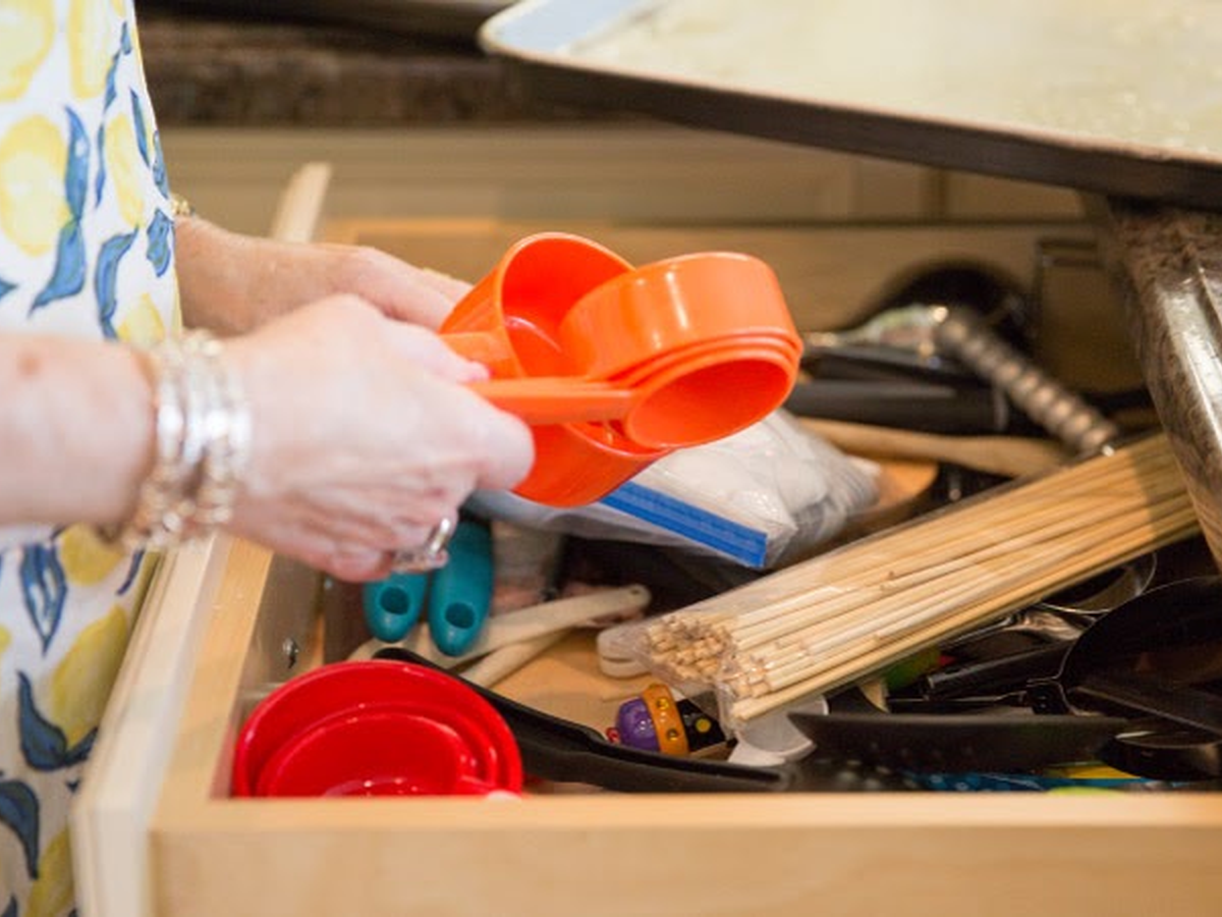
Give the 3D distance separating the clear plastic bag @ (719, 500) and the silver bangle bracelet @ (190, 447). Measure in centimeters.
32cm.
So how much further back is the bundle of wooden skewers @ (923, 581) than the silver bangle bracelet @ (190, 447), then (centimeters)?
22cm.
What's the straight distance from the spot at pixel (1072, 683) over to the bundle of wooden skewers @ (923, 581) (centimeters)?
7cm.
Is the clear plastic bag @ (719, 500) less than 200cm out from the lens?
Yep.
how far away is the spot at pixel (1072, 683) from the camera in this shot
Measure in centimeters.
96cm.
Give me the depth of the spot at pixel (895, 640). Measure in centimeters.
97cm.
